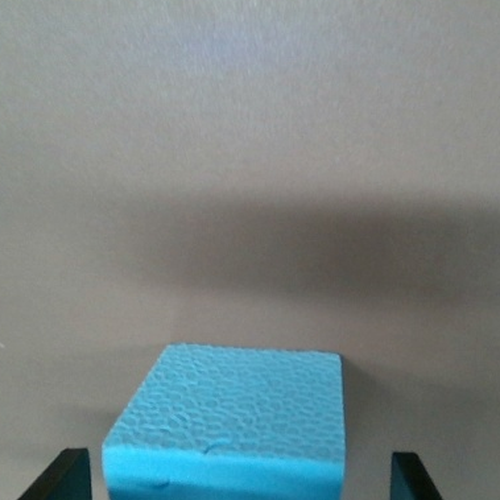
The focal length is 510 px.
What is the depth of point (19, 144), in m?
0.165
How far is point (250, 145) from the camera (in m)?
0.159
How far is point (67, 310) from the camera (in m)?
0.180
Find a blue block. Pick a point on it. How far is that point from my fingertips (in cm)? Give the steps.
Where the fingertips would meet: pixel (245, 463), depth: about 16.4 cm
Blue block: pixel (224, 454), depth: about 12.6 cm
Ahead = object depth - fingertip depth = 12.6 - 16.4 = -3.8 cm
Right of the fingertips: about -0.3 cm
Down from the fingertips: about -1.6 cm
Straight-line distance = sqrt(ahead^2 + right^2 + down^2) = sqrt((-3.8)^2 + (-0.3)^2 + (-1.6)^2) = 4.1 cm
